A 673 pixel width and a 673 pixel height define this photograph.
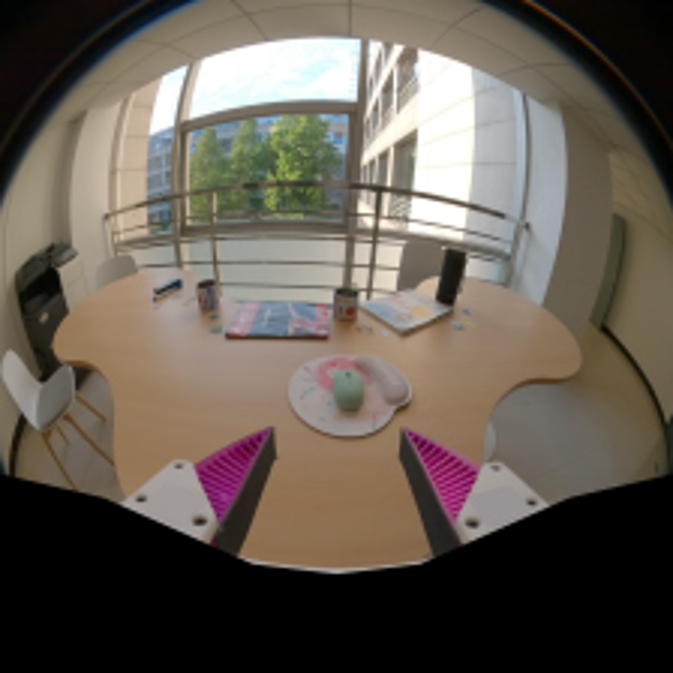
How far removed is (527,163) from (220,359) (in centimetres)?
275.6

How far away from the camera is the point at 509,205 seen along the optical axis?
1895 mm

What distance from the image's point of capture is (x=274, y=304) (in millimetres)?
821

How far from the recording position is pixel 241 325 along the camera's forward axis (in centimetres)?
70.0

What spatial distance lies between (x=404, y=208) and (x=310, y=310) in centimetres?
149.4

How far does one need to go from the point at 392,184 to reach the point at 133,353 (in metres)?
2.07

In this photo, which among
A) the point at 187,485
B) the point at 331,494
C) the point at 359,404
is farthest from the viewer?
the point at 359,404

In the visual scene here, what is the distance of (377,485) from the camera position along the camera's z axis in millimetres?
351

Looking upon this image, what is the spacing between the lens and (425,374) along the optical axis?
0.58 metres

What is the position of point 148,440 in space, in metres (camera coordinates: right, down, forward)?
(-0.347, 0.193, 0.360)

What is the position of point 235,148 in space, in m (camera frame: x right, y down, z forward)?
(-0.810, -1.496, 1.582)

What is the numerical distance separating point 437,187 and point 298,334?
2.20 metres

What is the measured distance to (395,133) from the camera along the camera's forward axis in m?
1.77

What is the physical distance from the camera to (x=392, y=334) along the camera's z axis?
718 millimetres

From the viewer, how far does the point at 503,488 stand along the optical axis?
7.5 centimetres

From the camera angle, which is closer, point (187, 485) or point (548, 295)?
point (187, 485)

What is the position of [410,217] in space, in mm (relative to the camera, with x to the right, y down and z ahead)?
(578, -932, 1881)

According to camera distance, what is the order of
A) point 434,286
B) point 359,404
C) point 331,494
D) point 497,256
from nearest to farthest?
point 331,494 → point 359,404 → point 434,286 → point 497,256

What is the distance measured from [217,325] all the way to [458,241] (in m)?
2.05

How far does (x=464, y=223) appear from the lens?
1.92 m

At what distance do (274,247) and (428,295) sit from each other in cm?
146.3

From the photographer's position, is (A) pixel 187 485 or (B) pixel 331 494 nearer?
(A) pixel 187 485

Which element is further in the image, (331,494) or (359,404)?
(359,404)
